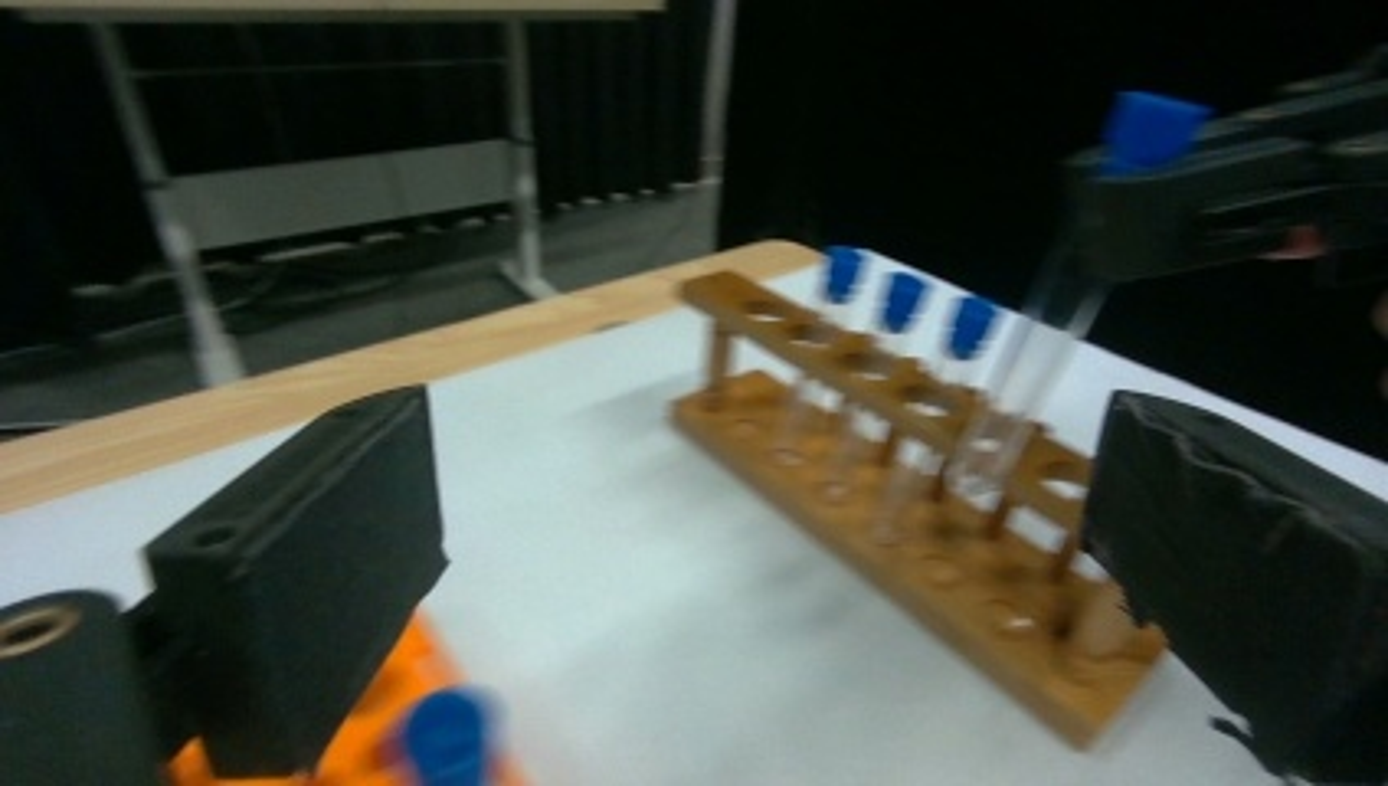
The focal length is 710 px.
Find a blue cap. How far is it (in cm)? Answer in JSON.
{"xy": [1153, 122], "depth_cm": 15.3}
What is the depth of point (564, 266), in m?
2.084
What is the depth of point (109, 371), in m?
1.523
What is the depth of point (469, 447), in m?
0.368
